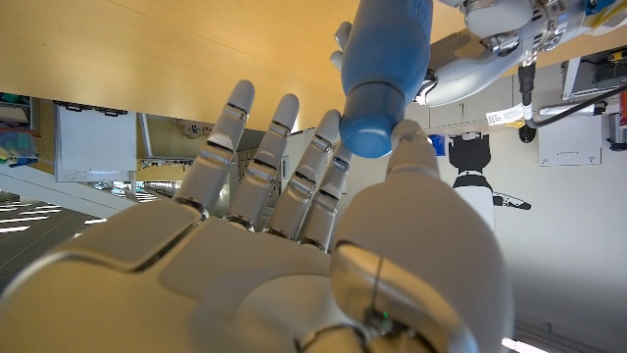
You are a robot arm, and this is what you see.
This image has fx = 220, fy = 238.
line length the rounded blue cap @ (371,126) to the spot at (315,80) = 1036 millimetres.
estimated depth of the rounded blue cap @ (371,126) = 144 millimetres.
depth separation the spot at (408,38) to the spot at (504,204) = 3577 millimetres.
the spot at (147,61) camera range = 862 millimetres.
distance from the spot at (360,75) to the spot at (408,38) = 44 millimetres.
